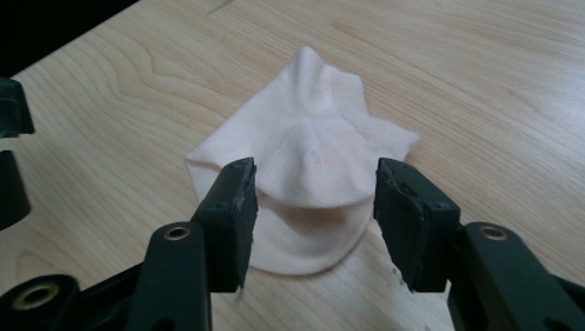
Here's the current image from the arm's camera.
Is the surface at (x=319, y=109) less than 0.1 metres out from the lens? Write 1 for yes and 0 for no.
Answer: 0
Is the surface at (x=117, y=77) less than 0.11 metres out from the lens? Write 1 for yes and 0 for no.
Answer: 0
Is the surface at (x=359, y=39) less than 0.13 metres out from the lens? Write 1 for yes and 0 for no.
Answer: 0
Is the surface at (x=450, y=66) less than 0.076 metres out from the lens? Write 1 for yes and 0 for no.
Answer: 0
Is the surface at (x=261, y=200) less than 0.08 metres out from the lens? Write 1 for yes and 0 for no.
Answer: 0
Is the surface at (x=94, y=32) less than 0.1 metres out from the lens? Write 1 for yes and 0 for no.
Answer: 0
